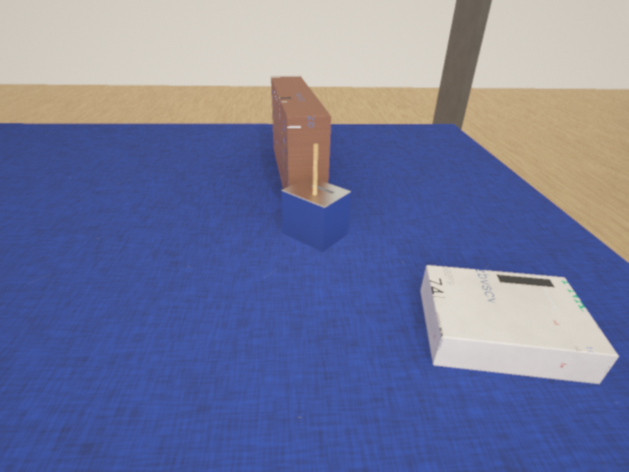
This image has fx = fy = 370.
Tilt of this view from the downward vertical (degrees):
57
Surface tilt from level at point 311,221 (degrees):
90
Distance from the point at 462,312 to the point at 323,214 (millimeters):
170
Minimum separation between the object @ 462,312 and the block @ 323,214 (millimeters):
116
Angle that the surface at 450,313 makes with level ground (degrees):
0
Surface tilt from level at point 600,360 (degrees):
90
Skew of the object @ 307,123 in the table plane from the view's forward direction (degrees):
11
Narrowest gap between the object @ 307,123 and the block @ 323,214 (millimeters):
13
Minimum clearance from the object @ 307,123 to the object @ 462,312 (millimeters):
184
